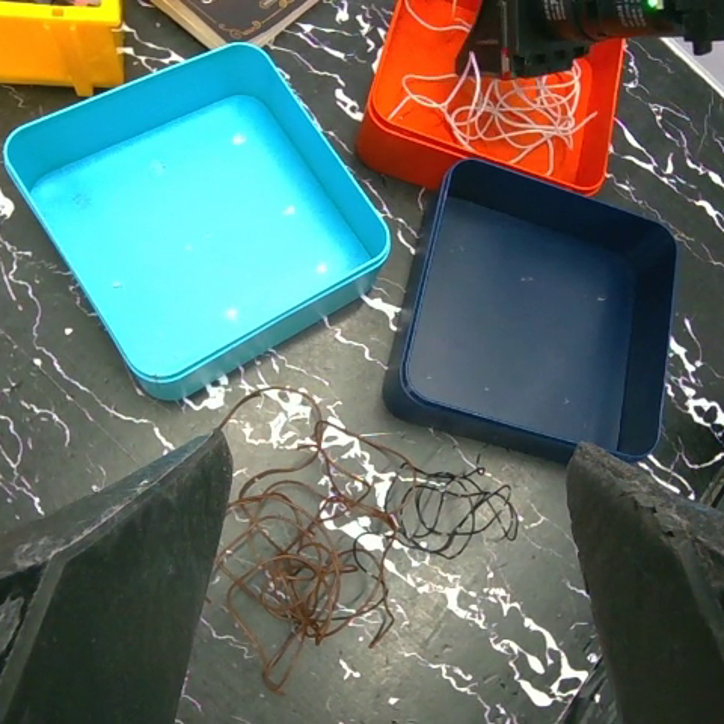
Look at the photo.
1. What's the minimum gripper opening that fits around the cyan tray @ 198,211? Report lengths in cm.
19.2
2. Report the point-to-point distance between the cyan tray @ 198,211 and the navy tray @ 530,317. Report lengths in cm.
25.6
